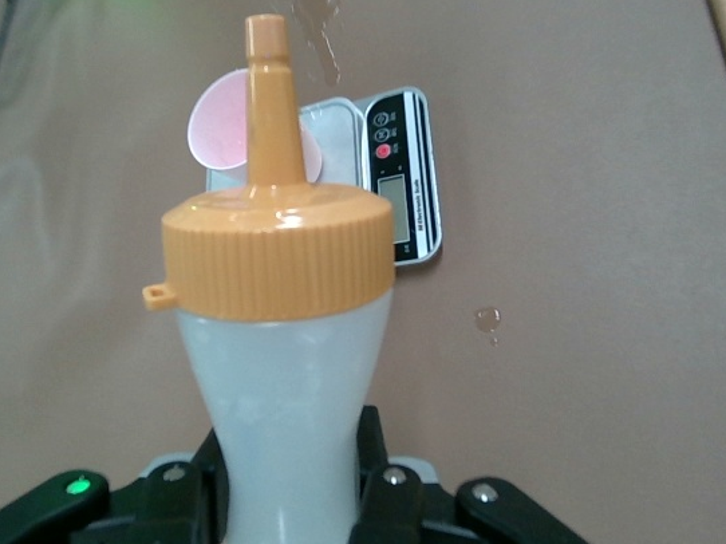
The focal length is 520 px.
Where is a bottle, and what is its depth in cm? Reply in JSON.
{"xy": [279, 263], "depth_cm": 9.6}
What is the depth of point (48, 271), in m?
0.571
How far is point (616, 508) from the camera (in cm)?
30.3
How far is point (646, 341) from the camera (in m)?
0.320
